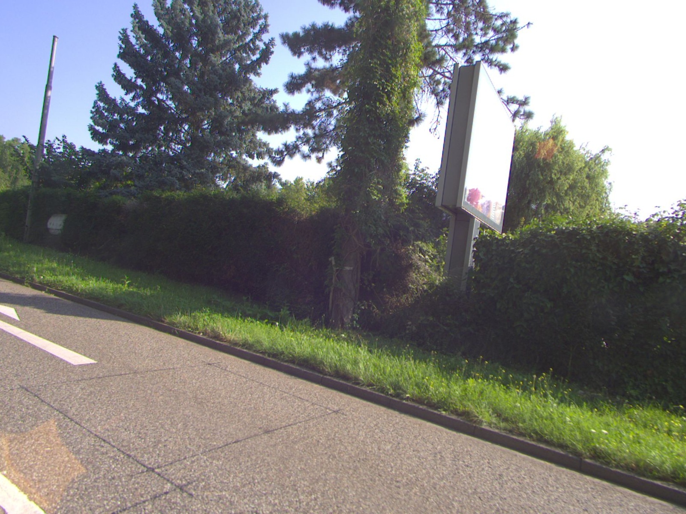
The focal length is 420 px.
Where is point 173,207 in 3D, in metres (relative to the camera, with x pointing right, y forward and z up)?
(-5.18, 13.16, 1.45)

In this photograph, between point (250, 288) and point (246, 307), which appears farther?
point (250, 288)

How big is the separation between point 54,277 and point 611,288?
1159 cm

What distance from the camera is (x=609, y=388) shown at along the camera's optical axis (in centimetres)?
611

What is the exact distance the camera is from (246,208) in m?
11.3

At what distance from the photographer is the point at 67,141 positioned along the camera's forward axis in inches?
819

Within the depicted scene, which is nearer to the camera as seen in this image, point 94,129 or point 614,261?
point 614,261

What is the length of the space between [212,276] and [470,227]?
7373 millimetres

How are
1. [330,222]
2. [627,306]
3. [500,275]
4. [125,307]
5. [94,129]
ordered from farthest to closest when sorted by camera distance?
1. [94,129]
2. [330,222]
3. [125,307]
4. [500,275]
5. [627,306]

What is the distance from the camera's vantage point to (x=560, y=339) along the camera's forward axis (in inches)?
258

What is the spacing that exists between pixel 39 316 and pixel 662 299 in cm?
953

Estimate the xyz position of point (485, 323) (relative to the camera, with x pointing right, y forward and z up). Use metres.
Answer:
(2.55, 7.40, -1.14)

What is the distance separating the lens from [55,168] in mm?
20610

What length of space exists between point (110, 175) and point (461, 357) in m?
15.2

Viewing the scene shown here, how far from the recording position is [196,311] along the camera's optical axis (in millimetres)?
7739

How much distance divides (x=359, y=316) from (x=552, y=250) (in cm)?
361

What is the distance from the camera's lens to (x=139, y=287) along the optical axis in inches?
422

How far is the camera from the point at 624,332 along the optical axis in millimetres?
6103

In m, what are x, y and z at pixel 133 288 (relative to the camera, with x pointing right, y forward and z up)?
(-5.10, 10.46, -0.74)

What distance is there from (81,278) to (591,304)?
36.1ft

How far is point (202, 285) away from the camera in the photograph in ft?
41.3

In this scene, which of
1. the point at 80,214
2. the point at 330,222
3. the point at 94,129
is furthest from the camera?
the point at 94,129

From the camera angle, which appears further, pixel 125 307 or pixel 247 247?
pixel 247 247
